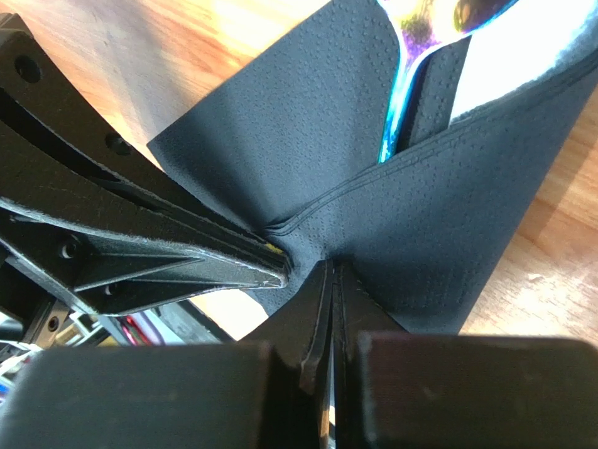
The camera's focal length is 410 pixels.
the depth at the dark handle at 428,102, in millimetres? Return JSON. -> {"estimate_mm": 84}
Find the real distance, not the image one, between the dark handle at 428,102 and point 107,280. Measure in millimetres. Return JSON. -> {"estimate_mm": 132}
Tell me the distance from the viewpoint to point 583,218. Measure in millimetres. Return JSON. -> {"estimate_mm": 76}
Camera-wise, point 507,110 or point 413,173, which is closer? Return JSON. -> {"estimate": "point 507,110"}
